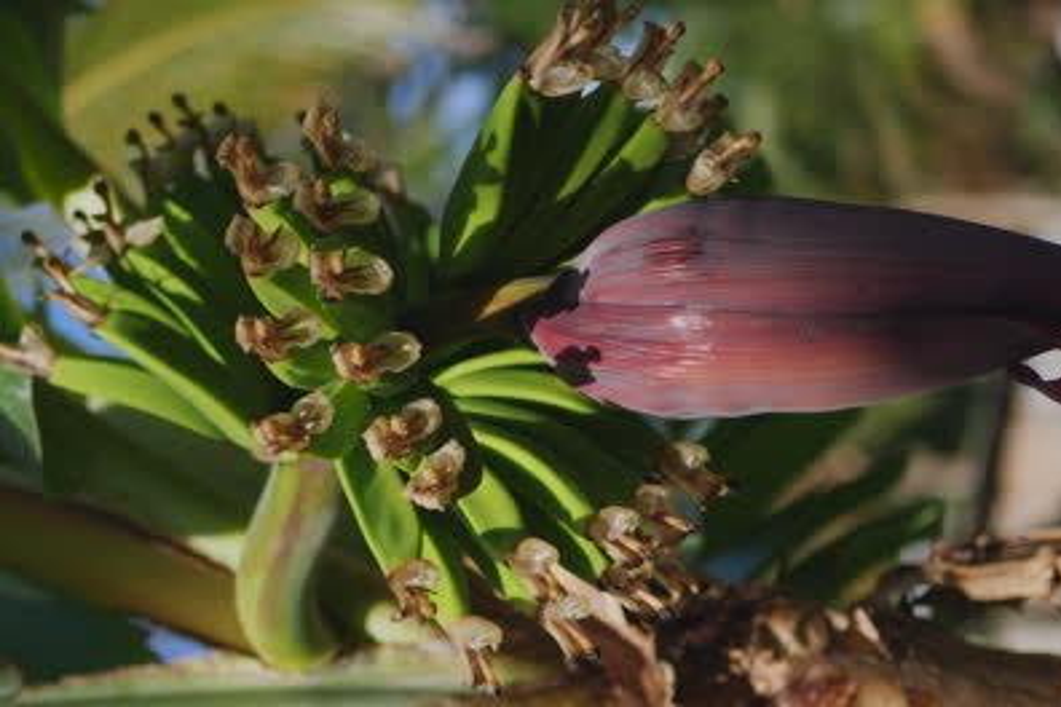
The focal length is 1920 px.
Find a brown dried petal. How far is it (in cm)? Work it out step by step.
Location: (376, 357)
Opposite edges: (336, 365), (421, 346)
Size in pixels = sqrt((421 - 336)**2 + (365 - 346)**2) = 87 px
Real size ~ 2.8 cm
Distance = focal length * real size / size in pixels = 1920 * 2.8 / 87 = 61.8 cm
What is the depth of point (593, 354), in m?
0.611
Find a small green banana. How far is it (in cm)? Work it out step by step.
Location: (162, 352)
Opposite edges: (46, 263), (255, 416)
Size in pixels = sqrt((255 - 46)**2 + (416 - 263)**2) = 259 px
Real size ~ 8.5 cm
Distance = focal length * real size / size in pixels = 1920 * 8.5 / 259 = 63.0 cm
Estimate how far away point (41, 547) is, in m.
0.716
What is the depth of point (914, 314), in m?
0.560
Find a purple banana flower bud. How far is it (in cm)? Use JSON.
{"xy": [826, 306], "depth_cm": 56.3}
